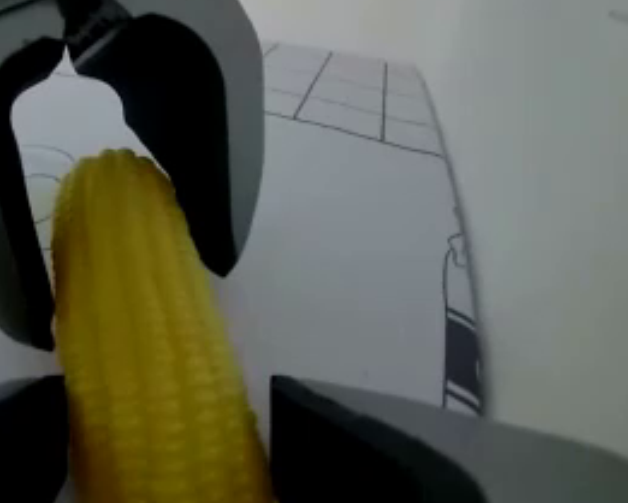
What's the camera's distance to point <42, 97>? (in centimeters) 22 centimeters
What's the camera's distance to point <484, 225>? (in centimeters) 20 centimeters
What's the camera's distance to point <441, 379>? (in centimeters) 14 centimeters
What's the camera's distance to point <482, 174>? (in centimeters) 22 centimeters
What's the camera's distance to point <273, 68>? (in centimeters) 34 centimeters
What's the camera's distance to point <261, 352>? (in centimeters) 13 centimeters
